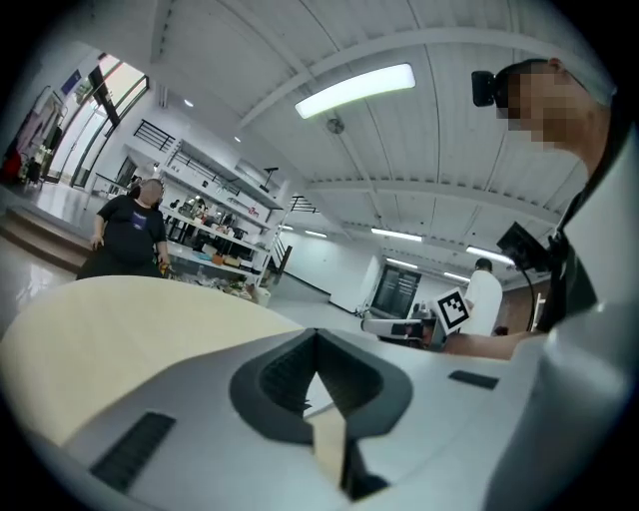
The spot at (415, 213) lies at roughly 2.7 m from the camera.
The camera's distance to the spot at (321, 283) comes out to 5.6 m.
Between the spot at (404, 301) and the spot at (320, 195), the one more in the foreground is the spot at (320, 195).
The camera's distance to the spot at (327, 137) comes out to 1.9 m.
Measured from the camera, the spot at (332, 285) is 5.4 m away.
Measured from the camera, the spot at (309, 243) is 6.2 m away.
